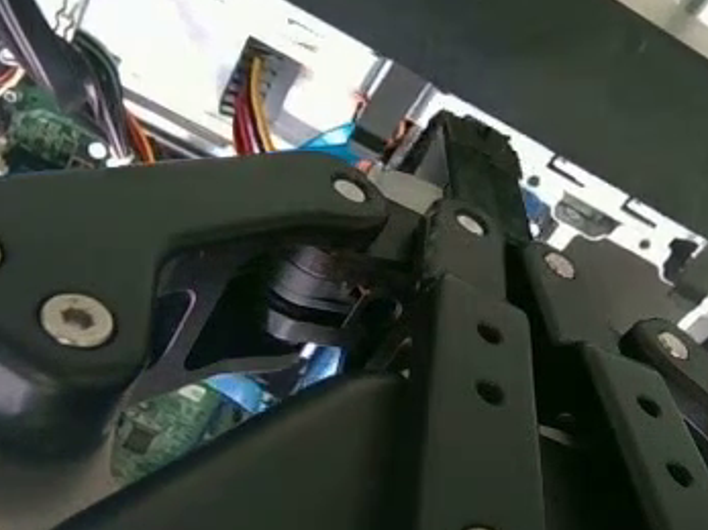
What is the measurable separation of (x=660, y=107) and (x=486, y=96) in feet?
0.12

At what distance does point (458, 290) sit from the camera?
0.10 metres

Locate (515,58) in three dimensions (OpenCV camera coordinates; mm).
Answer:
(34, -44, 169)

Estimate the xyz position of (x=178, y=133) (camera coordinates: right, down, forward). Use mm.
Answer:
(-81, -62, 380)

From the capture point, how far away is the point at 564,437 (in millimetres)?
95

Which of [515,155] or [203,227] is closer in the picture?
[203,227]

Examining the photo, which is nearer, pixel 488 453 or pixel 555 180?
pixel 488 453

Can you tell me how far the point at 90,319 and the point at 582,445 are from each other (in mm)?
56

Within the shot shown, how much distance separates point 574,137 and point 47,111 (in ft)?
0.88

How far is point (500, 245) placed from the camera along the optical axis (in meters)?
0.12

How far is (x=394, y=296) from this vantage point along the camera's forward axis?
4.50 inches

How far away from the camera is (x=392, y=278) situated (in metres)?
0.12

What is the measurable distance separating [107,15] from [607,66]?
258mm

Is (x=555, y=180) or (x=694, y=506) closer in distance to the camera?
(x=694, y=506)

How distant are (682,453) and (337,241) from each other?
5.0cm

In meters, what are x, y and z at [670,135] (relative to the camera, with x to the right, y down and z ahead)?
(0.071, -0.029, 0.176)

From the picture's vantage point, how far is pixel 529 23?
0.16 m

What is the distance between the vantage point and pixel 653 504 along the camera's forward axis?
0.08 m

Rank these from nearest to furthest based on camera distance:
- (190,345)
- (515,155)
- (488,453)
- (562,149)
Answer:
(488,453) < (190,345) < (515,155) < (562,149)

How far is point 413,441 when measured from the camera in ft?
0.24

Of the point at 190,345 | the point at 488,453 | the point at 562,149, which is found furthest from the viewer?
the point at 562,149

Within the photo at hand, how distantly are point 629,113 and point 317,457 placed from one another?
12.8 centimetres

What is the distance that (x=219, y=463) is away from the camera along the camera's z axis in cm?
7.1
